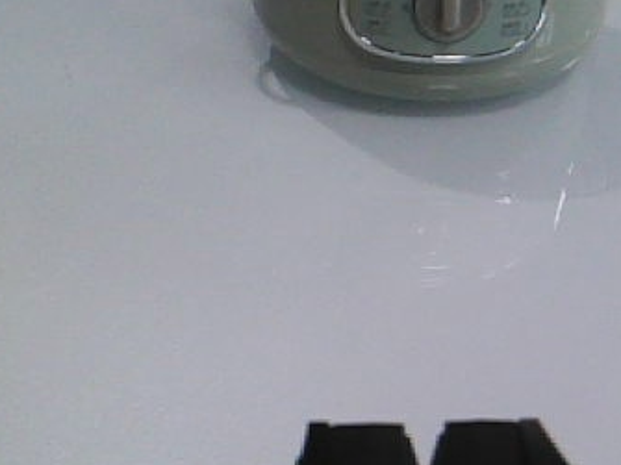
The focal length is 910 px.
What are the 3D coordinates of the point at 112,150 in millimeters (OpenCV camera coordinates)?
(-116, -48, 557)

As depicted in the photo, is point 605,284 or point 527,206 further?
point 527,206

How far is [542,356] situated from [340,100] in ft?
0.822

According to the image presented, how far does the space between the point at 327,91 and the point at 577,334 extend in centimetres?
25.9

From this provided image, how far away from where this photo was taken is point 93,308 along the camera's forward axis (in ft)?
1.484

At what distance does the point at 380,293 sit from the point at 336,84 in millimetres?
210

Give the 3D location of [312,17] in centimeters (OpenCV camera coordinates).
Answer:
(0.2, -12.9, 55.4)

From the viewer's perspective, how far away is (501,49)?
53.2 centimetres

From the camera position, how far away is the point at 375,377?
0.406 m

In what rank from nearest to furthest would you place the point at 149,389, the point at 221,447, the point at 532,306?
1. the point at 221,447
2. the point at 149,389
3. the point at 532,306

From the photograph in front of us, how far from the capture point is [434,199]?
0.513 metres

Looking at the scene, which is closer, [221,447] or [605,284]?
[221,447]

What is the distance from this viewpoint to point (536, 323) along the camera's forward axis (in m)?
0.429

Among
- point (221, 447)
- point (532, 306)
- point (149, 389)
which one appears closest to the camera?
point (221, 447)

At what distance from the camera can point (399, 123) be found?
0.575 meters

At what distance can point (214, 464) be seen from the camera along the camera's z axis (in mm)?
378

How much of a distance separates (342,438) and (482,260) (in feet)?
1.211

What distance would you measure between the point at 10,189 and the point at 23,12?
0.220m

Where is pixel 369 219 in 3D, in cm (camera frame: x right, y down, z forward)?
(3.2, -0.7, 49.9)

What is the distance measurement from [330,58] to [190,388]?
0.792ft

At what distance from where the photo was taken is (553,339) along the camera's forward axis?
420mm

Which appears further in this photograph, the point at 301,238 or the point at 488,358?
the point at 301,238

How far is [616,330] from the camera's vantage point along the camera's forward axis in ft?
1.390
